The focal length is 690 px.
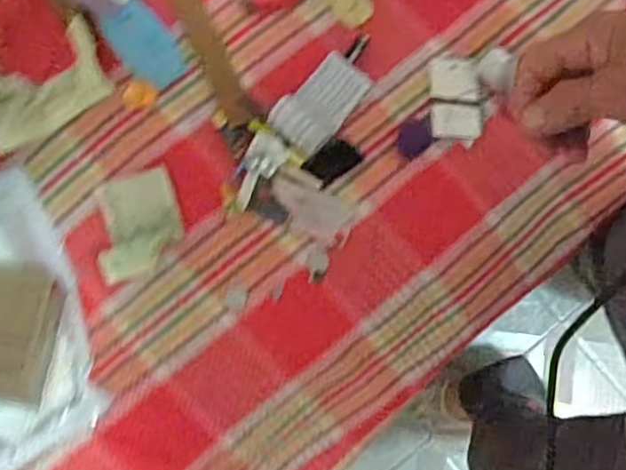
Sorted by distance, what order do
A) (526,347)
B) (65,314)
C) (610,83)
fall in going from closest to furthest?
(610,83), (65,314), (526,347)

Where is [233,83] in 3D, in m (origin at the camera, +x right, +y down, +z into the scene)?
(-0.069, -0.132, 0.603)

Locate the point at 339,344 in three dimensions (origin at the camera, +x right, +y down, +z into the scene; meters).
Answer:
(0.023, 0.093, 0.585)

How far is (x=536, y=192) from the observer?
0.609 metres

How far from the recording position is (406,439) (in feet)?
3.937

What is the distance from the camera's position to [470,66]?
604 mm

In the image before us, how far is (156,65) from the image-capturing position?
59.6cm

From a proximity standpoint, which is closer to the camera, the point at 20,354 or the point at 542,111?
the point at 542,111

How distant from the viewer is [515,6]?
1.999ft

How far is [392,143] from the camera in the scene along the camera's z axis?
59.3 centimetres

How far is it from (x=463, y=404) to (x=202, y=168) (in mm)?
774

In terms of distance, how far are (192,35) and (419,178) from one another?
235 millimetres

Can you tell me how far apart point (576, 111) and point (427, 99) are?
216 millimetres

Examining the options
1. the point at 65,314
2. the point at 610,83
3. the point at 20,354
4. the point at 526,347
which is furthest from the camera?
the point at 526,347

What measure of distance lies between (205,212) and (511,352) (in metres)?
0.793

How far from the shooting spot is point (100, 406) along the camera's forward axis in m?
0.563

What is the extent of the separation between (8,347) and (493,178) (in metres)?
0.423

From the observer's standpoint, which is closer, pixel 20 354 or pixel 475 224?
pixel 20 354

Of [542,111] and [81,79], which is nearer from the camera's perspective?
[542,111]

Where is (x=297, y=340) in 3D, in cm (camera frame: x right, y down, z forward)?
(-1.3, 8.9, 57.6)

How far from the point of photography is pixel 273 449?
0.590 meters

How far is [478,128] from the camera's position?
0.596 meters

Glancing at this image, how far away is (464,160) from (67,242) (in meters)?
0.352
